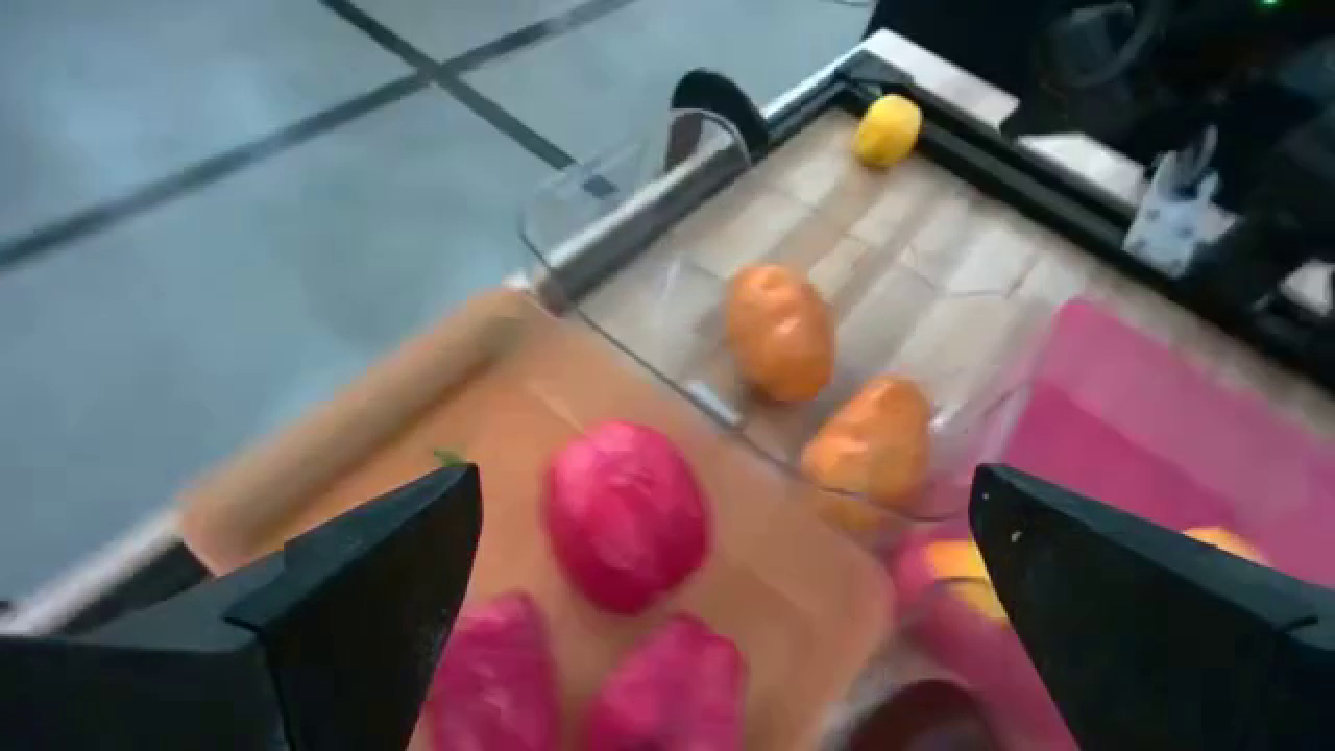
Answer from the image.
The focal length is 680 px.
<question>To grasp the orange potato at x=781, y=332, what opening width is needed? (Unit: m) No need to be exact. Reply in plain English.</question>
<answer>About 0.06 meters.</answer>
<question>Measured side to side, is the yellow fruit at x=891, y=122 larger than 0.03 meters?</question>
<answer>yes</answer>
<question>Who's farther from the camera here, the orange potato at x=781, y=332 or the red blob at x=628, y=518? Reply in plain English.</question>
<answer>The orange potato.</answer>
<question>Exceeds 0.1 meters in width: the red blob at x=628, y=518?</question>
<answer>no</answer>
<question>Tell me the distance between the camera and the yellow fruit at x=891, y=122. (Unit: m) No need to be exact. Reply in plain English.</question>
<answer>That's 0.57 meters.</answer>
